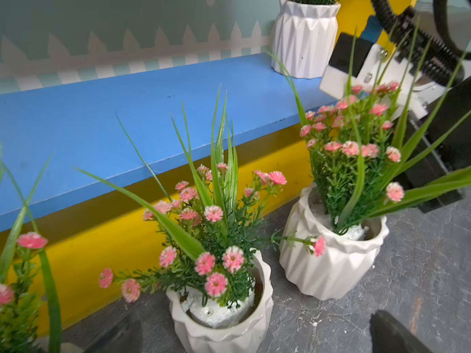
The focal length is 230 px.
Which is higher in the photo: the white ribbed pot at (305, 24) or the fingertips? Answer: The white ribbed pot at (305, 24)
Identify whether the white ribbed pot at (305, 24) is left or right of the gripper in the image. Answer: Right
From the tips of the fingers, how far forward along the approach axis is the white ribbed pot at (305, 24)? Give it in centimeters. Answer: 29.8 cm
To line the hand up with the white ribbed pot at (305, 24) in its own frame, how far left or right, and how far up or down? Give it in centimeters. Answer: Right: 6.6 cm and up: 14.1 cm
